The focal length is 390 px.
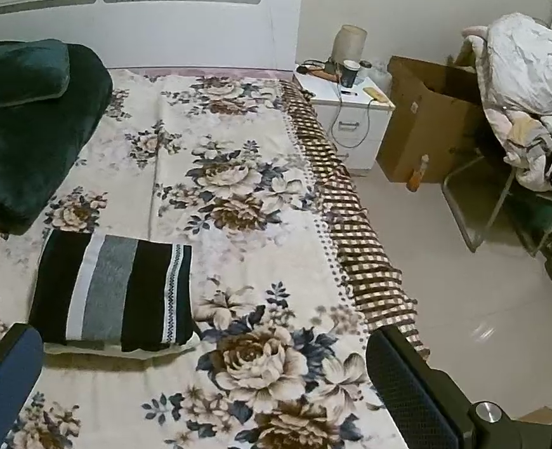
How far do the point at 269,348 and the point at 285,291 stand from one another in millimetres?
141

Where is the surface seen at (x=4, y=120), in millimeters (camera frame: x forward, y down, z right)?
(816, -275, -696)

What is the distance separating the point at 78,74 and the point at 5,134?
0.363 m

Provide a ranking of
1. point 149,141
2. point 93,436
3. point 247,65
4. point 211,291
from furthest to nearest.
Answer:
point 247,65 → point 149,141 → point 211,291 → point 93,436

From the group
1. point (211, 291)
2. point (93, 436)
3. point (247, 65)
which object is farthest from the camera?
point (247, 65)

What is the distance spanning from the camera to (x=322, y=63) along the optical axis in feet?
5.741

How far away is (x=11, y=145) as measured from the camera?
0.779 metres

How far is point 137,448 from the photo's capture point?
1.758 ft

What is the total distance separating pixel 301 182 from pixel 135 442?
776mm

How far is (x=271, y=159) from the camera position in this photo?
1.138 metres

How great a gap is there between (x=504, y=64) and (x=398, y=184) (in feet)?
2.750

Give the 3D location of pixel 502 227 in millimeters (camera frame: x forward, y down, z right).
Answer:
(1905, 22, 1262)

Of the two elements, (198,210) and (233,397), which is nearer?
(233,397)

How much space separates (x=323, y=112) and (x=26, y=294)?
1.302 meters

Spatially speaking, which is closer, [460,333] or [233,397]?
[233,397]

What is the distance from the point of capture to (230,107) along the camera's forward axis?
1319 millimetres

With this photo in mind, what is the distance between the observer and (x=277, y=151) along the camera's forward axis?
1.172 m

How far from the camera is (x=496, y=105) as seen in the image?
141.9cm

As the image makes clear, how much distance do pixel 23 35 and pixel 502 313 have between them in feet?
7.826

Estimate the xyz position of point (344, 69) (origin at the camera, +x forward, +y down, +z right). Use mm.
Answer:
(1608, -667, 321)

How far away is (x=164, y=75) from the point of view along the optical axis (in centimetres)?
142.9

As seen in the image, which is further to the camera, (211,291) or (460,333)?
(460,333)

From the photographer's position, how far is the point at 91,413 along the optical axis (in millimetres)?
555
